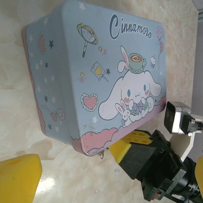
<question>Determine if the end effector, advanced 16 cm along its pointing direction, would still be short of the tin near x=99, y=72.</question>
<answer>nope</answer>
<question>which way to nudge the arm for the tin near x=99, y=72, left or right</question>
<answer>Left for the tin near x=99, y=72.</answer>
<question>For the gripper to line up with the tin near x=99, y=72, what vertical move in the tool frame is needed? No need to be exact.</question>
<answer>3 cm up relative to the gripper axis.</answer>
